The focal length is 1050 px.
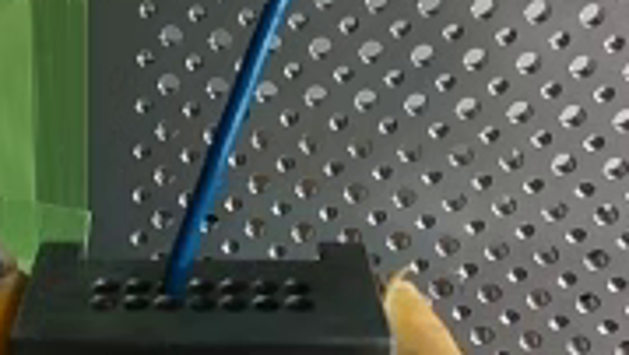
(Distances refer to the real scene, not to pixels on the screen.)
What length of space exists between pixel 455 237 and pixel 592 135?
0.221ft

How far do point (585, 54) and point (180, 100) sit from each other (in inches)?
6.23

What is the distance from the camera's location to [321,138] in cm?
43.5

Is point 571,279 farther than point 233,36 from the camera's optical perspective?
Yes

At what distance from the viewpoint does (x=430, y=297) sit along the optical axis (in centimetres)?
46.0

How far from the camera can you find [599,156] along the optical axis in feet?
1.438

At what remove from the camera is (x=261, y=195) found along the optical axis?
444mm

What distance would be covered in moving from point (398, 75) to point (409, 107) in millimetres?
14

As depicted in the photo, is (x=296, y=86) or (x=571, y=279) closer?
(x=296, y=86)

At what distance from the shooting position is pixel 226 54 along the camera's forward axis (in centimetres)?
42.3

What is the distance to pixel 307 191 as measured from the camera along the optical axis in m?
0.448

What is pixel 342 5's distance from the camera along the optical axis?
0.415 meters

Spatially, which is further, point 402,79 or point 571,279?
point 571,279

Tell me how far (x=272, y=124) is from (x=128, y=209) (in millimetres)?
73

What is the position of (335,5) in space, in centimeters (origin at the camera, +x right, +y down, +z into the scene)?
(0.8, -6.7, 41.6)

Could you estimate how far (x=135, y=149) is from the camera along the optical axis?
43.7 centimetres

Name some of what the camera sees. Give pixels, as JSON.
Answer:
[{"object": "dark connector", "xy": [202, 307]}, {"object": "blue cable", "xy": [279, 19]}]

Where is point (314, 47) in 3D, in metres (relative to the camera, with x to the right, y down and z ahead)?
(0.000, -0.052, 0.426)
